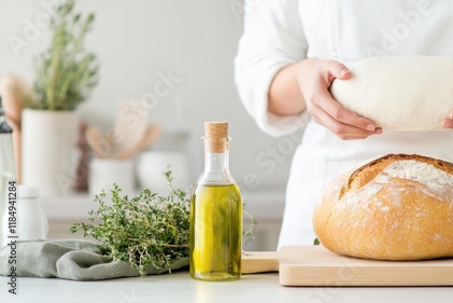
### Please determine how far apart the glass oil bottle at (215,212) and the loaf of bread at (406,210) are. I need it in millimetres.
232mm

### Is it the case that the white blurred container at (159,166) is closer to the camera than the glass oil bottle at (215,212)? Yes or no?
no

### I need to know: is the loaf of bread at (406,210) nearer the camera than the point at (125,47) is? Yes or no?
yes

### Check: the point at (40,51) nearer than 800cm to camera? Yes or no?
yes

